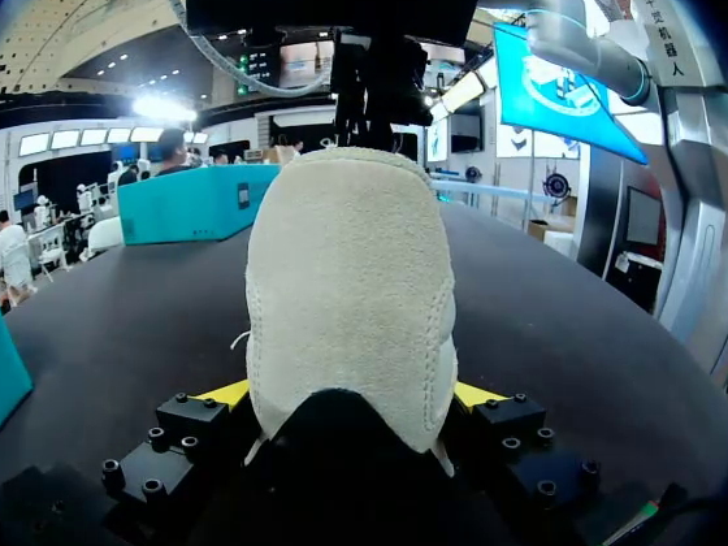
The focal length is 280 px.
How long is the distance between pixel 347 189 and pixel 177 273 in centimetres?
33.9

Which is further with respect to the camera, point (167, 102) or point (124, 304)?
point (167, 102)

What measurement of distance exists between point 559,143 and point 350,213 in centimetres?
391.8

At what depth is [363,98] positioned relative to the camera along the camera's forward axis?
174 millimetres

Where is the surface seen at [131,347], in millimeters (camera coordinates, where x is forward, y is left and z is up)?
(158, 188, -60)

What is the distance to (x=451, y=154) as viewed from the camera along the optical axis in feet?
17.807

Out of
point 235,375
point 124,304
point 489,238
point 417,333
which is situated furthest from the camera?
point 489,238

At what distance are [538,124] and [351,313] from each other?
5.163 ft

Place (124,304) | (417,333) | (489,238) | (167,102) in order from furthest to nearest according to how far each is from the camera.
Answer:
1. (167,102)
2. (489,238)
3. (124,304)
4. (417,333)

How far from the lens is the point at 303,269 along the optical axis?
0.233ft

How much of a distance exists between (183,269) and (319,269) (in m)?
0.344

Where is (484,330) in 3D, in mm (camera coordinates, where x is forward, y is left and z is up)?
(208, -99, -47)

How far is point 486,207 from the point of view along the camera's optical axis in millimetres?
4342

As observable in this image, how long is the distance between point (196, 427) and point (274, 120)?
6905 mm

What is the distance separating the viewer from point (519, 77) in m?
1.000

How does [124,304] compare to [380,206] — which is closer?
[380,206]

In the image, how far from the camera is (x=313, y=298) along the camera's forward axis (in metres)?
0.069

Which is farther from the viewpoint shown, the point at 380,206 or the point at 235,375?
the point at 235,375

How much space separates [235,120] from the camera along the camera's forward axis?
17.682 ft

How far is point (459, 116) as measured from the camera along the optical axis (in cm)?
495.6

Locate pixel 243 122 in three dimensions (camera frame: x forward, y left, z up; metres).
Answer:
(5.445, 2.843, 3.637)

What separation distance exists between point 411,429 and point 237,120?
7189 mm

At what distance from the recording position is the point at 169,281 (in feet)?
0.923
